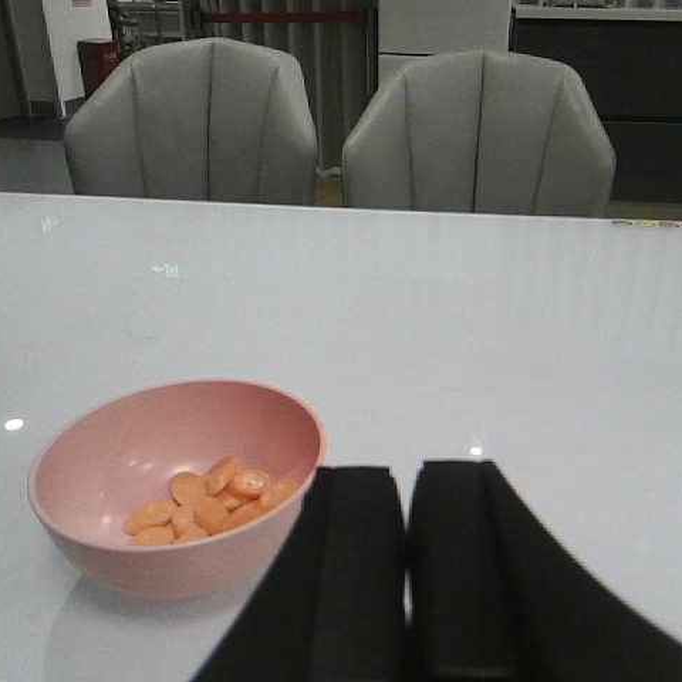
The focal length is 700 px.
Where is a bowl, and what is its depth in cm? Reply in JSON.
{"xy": [114, 461], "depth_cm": 36.9}
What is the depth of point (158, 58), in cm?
132.5
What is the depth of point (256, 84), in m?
1.307
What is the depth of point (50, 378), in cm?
50.8
